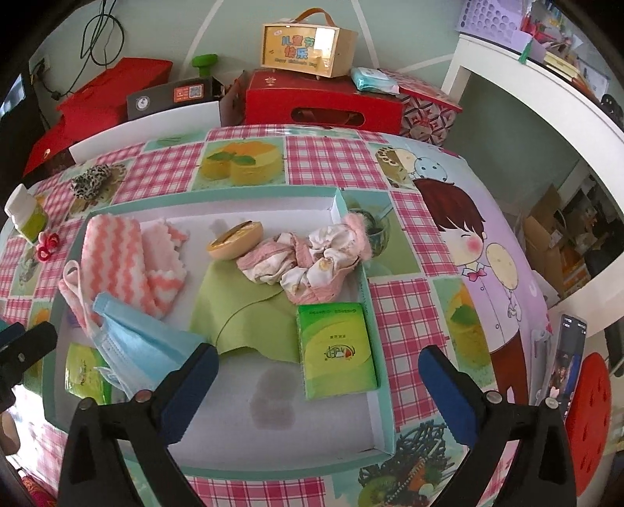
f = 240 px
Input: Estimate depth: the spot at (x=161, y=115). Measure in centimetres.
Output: The camera is 29.9 cm from the spot at (x=161, y=115).
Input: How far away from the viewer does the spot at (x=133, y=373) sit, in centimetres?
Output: Its depth is about 9.9 cm.
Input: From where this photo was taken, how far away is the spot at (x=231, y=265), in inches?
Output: I'd say 7.3 in.
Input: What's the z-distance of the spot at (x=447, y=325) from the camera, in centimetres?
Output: Roughly 19.0 cm.
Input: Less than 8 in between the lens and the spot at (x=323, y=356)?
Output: Yep.
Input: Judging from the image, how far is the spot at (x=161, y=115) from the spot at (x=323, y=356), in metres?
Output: They're about 0.477 m apart.
